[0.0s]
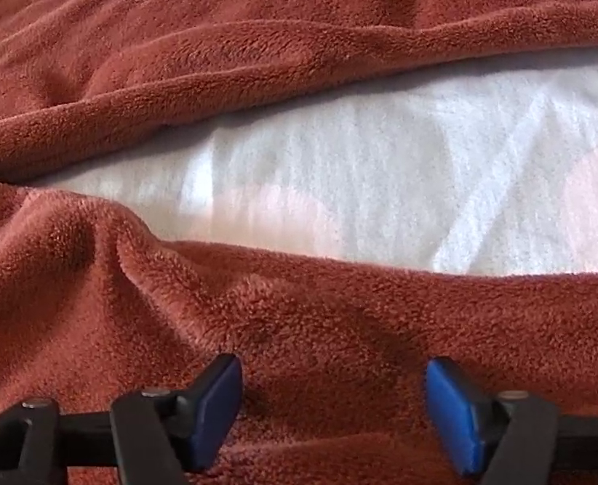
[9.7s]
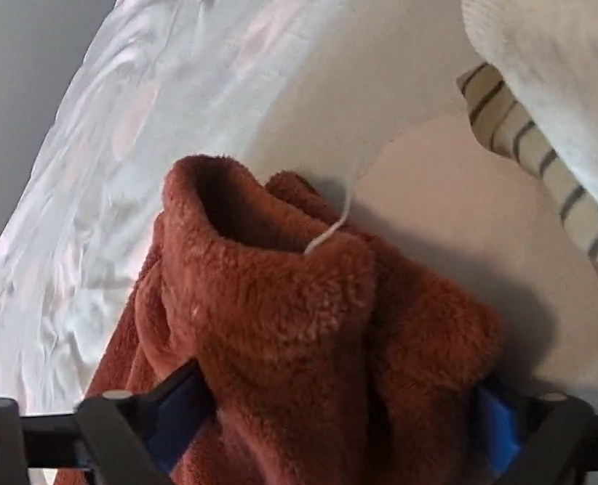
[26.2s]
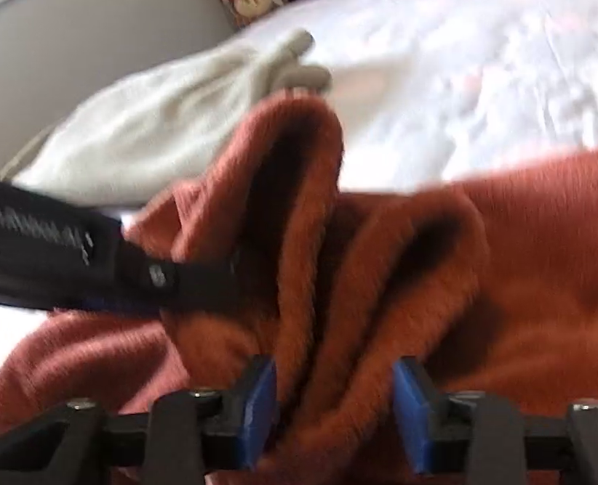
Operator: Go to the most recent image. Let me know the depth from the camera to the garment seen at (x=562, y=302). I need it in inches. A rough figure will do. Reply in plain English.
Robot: The camera's distance to the garment seen at (x=562, y=302) comes out to 8 inches.
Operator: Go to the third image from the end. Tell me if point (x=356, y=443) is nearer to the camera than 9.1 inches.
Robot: Yes
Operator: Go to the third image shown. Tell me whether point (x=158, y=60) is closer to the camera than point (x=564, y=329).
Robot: No
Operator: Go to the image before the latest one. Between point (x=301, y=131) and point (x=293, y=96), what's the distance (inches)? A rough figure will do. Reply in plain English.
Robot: In the real scene, point (x=301, y=131) and point (x=293, y=96) are separated by 1 inch, point to point.
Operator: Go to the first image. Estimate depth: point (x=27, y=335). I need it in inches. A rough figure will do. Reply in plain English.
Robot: The depth of point (x=27, y=335) is 8 inches.
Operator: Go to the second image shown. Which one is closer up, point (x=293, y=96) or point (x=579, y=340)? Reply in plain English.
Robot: Of point (x=293, y=96) and point (x=579, y=340), the camera is closer to point (x=579, y=340).
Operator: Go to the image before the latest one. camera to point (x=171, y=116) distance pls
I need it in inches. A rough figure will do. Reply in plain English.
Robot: From where the picture was taken, point (x=171, y=116) is about 15 inches away.
